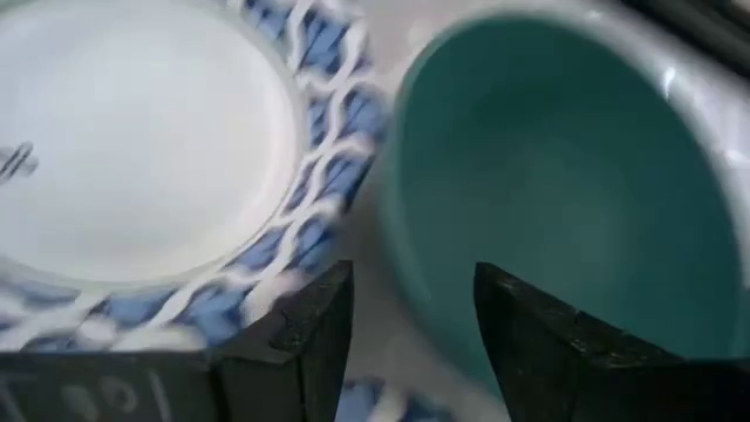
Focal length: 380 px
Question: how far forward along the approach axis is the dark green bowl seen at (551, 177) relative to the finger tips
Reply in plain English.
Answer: Projected onto the approach axis, the distance from the fingertips to the dark green bowl seen at (551, 177) comes to 0.099 metres.

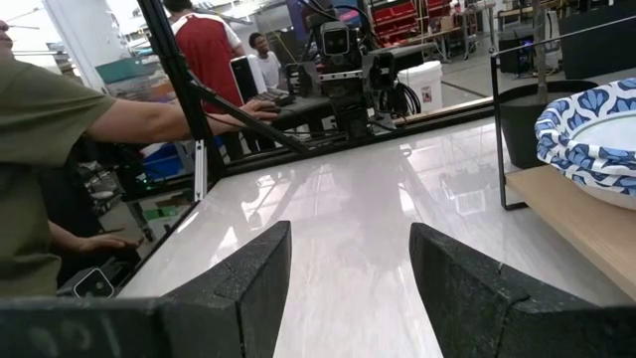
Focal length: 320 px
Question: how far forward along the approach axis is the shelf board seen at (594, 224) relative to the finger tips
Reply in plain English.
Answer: Projected onto the approach axis, the distance from the fingertips to the shelf board seen at (594, 224) comes to 0.150 metres.

